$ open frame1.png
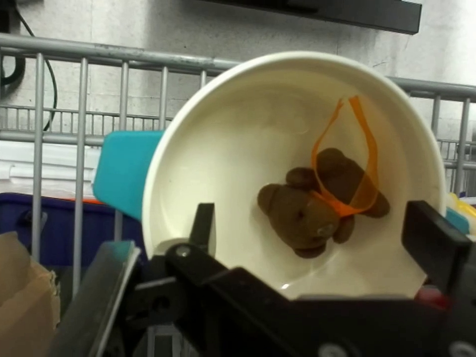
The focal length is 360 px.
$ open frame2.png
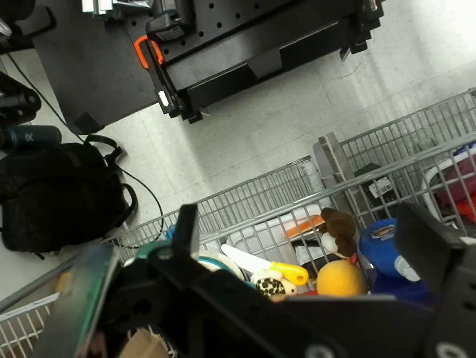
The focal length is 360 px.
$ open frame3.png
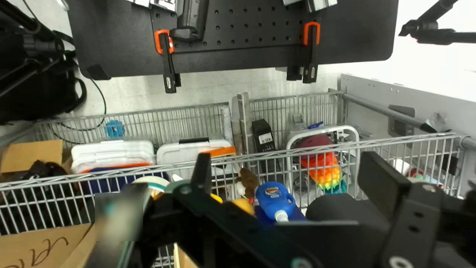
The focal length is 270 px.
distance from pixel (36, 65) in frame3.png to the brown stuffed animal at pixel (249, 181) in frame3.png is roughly 0.430 m
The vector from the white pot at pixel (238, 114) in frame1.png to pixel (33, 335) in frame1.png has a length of 0.142 m.
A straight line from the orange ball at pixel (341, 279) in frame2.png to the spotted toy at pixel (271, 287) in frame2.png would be 0.097 m long.
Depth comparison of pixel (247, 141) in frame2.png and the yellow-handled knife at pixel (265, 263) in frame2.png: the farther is pixel (247, 141) in frame2.png.
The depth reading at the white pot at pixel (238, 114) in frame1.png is 0.169 m.
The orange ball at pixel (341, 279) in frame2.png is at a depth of 0.463 m.
